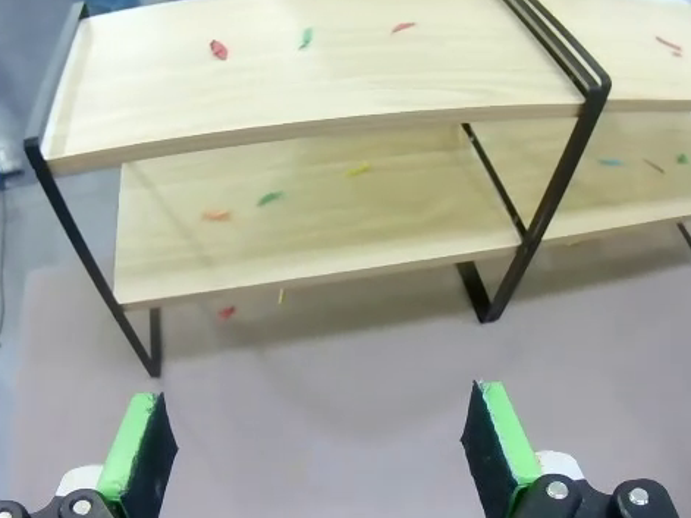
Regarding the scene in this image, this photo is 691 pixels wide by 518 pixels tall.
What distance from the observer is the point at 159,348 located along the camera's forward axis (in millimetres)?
604

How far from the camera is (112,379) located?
577mm

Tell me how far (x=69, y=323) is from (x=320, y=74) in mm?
468

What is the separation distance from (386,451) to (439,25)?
0.427 m

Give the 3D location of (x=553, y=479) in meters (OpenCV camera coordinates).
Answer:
(0.042, 0.044, 0.095)

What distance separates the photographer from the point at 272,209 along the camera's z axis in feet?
1.732

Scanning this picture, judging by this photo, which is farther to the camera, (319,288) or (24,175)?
(24,175)

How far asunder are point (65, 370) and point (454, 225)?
48.3 centimetres

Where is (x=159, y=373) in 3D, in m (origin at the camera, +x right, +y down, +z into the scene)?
(-0.216, 0.134, 0.585)

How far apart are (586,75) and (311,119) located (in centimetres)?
21.3

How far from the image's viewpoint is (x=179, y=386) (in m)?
0.579

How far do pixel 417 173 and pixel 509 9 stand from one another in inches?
7.90

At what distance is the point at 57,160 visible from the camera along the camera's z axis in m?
0.316

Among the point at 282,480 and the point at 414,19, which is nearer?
the point at 414,19

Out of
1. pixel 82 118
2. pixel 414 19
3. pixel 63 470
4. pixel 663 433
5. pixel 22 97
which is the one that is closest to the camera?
pixel 82 118

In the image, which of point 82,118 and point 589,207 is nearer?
point 82,118

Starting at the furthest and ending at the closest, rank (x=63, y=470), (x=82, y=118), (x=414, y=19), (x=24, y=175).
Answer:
(x=24, y=175) > (x=63, y=470) > (x=414, y=19) > (x=82, y=118)

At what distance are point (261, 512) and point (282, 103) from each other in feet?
1.322

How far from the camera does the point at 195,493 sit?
0.511 m

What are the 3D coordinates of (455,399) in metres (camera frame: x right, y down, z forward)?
(0.127, 0.160, 0.588)

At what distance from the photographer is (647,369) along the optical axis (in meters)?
0.615

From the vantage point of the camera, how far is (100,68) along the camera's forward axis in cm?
37.4

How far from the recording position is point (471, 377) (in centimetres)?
60.3
